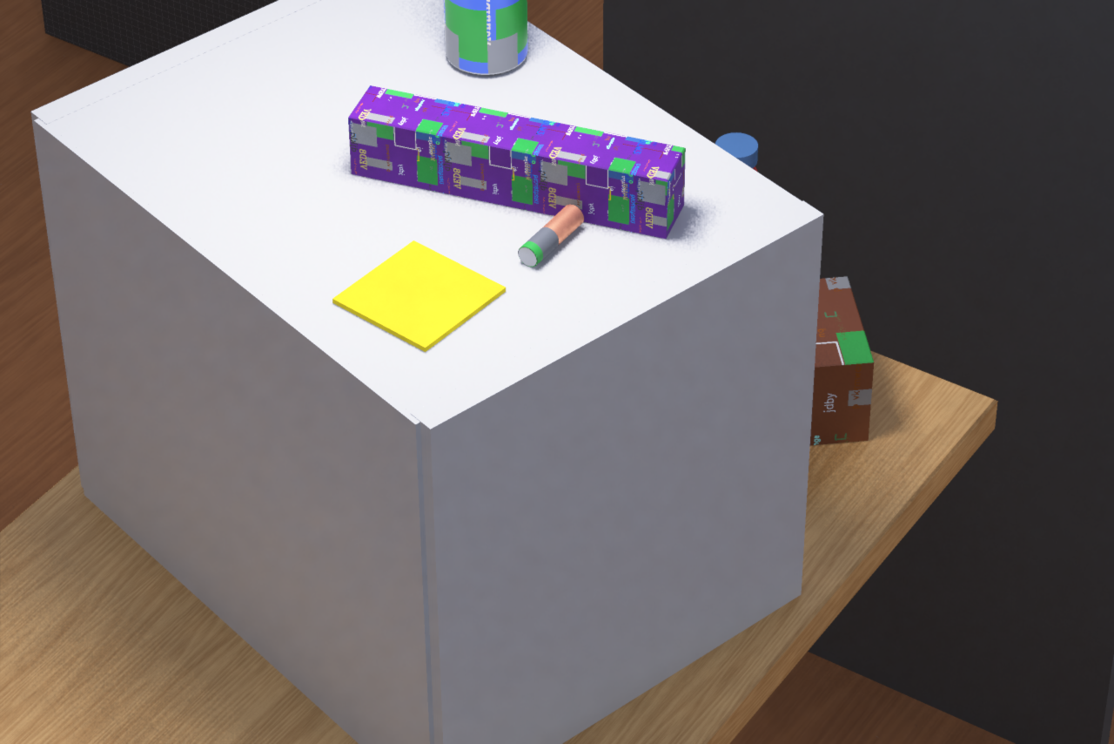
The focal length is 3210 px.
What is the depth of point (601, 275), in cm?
189.5
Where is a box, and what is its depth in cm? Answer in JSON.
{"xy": [517, 160], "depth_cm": 192.2}
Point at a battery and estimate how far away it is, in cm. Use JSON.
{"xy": [550, 235], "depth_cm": 190.4}
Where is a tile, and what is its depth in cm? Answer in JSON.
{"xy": [419, 295], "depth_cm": 187.6}
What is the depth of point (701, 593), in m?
2.060
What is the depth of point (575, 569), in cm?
195.2
